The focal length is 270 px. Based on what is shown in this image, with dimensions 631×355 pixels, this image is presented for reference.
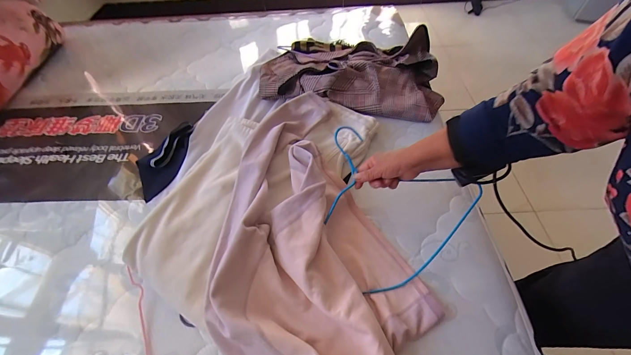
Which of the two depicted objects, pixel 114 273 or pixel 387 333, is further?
pixel 114 273

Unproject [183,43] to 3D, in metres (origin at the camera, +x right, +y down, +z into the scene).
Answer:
(-0.439, -0.445, 0.902)

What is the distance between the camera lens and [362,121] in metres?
0.650

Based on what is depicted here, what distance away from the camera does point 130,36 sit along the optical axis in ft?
3.037

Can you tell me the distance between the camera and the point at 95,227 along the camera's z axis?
22.12 inches

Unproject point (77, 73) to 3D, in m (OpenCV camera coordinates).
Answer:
(-0.825, -0.362, 0.941)

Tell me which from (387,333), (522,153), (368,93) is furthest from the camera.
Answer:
(368,93)

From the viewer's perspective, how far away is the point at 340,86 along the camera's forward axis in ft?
2.268

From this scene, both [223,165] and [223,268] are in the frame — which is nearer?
[223,268]

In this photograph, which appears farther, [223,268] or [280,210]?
[280,210]

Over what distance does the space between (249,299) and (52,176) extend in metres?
0.608

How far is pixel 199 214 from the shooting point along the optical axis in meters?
0.519

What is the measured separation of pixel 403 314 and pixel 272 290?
0.719ft

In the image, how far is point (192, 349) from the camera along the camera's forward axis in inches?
17.38

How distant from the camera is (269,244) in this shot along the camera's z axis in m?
0.486

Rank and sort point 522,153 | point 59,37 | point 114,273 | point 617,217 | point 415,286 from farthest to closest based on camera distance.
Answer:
point 59,37 > point 114,273 > point 415,286 > point 522,153 > point 617,217

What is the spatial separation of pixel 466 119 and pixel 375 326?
331 mm

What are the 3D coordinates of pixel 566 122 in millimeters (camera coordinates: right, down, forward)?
(271, -59, 293)

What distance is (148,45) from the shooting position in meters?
0.879

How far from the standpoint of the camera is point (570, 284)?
1.604 feet

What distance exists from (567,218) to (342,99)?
1002 millimetres

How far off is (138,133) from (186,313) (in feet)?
1.628

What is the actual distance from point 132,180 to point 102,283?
22.4 cm
